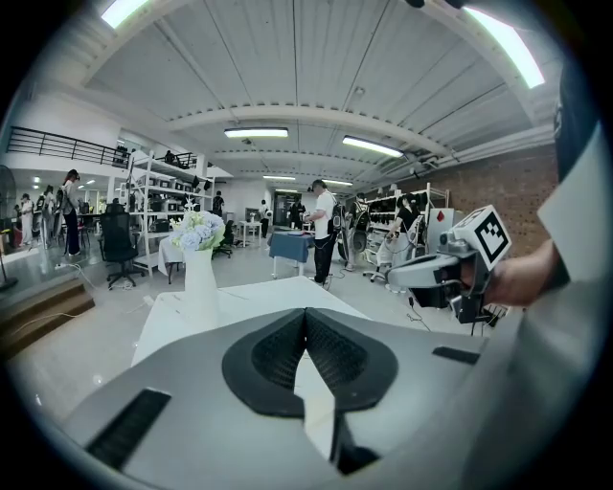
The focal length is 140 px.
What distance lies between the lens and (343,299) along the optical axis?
6.240 ft

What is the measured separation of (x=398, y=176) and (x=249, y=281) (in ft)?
15.668

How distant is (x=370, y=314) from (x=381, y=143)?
3368 mm

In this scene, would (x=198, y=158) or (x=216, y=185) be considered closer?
(x=198, y=158)

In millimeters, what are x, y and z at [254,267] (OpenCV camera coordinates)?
(-1003, 571, 2810)

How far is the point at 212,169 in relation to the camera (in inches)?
174.16

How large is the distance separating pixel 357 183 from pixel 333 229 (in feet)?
11.083

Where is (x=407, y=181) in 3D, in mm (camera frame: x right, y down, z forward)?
(3009, -1690, 3486)

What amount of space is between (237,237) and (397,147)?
5.328 m

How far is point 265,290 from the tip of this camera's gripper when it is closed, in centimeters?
56.1

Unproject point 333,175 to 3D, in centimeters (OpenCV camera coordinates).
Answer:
(100.7, -214.7, 454.7)

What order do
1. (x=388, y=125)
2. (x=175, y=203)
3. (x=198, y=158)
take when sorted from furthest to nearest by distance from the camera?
1. (x=198, y=158)
2. (x=175, y=203)
3. (x=388, y=125)

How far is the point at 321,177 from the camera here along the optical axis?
4.573 metres

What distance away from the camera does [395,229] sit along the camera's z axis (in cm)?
218.9

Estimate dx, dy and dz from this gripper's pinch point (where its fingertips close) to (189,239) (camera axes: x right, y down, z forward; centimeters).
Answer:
(-25.3, -5.3, 15.1)

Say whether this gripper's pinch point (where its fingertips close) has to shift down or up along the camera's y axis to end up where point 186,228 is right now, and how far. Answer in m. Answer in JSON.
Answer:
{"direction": "up", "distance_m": 0.078}

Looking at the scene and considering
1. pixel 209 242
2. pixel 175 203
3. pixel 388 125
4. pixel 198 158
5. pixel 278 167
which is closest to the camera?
pixel 209 242

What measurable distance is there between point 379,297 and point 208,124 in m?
4.477

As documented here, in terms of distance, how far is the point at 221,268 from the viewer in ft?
8.270

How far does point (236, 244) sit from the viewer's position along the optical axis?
14.188ft

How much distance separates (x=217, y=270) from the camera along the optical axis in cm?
241.0

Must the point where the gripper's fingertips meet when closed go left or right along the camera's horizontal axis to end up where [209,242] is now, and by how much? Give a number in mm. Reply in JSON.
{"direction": "left", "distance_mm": 235}

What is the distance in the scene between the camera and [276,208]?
15.372 feet

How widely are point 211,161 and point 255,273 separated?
12.881ft

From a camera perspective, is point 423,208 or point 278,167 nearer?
point 423,208

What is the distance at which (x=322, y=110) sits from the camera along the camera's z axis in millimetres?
1814

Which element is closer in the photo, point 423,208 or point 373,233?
point 423,208
